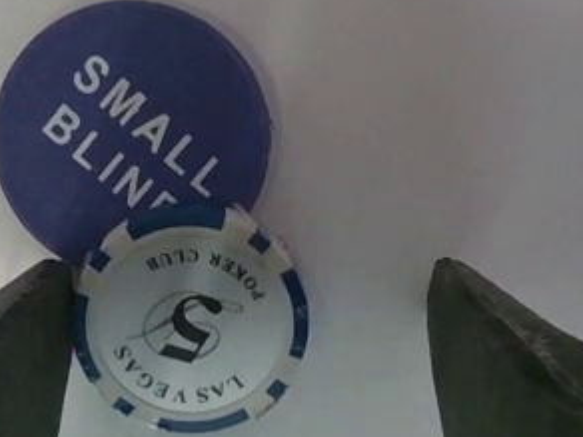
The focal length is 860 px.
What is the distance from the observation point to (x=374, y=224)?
0.15m

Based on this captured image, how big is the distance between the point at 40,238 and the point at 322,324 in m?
0.05

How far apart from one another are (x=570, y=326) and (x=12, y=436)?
0.316ft

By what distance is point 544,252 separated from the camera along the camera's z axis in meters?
0.15

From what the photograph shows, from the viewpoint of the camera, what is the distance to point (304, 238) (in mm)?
152

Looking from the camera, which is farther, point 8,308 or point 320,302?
point 320,302

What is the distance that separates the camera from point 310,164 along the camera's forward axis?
0.15m

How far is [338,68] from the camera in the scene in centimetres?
14.8

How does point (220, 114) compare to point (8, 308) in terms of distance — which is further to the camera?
point (220, 114)

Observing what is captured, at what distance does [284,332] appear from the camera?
148mm

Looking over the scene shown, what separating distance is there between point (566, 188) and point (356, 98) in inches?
1.57

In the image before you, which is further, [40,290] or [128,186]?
[128,186]

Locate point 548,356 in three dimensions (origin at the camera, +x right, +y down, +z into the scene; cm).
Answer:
(2.9, 1.6, 10.1)

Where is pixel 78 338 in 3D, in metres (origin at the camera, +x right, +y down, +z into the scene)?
(-0.036, 0.020, 0.146)

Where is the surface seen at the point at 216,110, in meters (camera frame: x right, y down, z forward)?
(-0.013, -0.018, 0.146)

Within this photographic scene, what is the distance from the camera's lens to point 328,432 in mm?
157

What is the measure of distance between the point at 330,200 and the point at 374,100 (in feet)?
0.06

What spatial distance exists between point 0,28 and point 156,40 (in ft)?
0.09

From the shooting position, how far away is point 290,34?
0.15 meters

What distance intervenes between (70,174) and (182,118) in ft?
0.07

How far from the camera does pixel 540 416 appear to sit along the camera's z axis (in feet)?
0.31
